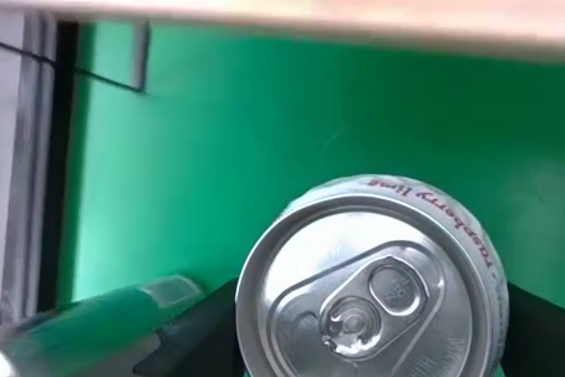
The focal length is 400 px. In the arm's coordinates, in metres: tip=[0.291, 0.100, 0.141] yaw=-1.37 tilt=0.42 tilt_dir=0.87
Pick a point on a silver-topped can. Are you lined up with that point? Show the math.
Silver-topped can: pixel (367, 299)
Where the gripper would land: (371, 298)
Error right in the image ≈ 0.005 m
Error up in the image ≈ 0.005 m
Image right, in the arm's axes = (cos(yaw), sin(yaw)) = (cos(-1.37), sin(-1.37)) = (0.199, -0.980)
Image up, in the arm's axes = (-sin(yaw), cos(yaw)) = (0.980, 0.199)
Move = error right × image right + error up × image up = 0.005 × (0.199, -0.980) + 0.005 × (0.980, 0.199) = (0.006, -0.004) m
New position = tip + move = (0.291, 0.100) + (0.006, -0.004) = (0.297, 0.096) m
Distance to move = √(0.006² + (-0.004)²) = 0.007 m
Lined up (within 0.02 m)? 0.007 < 0.02, so yes
